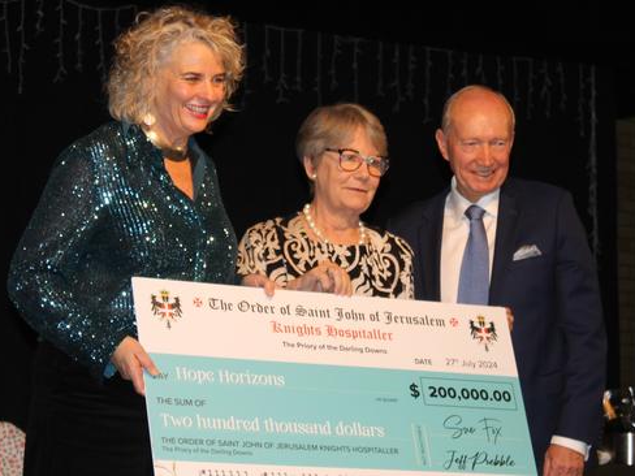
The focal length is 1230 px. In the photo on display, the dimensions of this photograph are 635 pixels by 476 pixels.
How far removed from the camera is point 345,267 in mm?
3513

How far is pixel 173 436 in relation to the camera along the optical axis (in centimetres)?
268

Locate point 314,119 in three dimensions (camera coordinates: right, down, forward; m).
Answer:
(-0.01, -0.36, 3.71)

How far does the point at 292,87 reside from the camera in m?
6.17

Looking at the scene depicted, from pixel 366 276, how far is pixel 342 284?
365 mm

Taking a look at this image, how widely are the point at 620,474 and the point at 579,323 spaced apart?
178 cm

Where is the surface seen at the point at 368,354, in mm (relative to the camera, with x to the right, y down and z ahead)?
(127, 288, 3044)

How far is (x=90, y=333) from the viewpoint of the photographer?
2.63m

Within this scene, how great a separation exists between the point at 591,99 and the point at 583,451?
11.9 ft

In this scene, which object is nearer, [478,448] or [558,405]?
[478,448]

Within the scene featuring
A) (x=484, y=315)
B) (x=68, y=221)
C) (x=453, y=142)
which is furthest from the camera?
(x=453, y=142)

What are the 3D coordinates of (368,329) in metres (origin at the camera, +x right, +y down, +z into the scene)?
(0.13, 0.23, 3.08)

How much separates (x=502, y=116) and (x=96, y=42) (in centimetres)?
253

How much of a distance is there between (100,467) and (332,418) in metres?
0.58

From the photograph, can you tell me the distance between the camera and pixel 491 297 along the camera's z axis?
12.1 ft

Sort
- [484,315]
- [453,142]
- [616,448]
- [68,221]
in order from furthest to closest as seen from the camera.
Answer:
[616,448] → [453,142] → [484,315] → [68,221]

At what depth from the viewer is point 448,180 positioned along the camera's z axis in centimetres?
650

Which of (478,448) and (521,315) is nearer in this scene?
(478,448)

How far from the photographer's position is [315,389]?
293 centimetres

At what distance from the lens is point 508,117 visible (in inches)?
152

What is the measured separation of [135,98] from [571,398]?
5.18 ft

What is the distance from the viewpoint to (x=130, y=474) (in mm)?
2670

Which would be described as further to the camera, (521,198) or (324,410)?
(521,198)
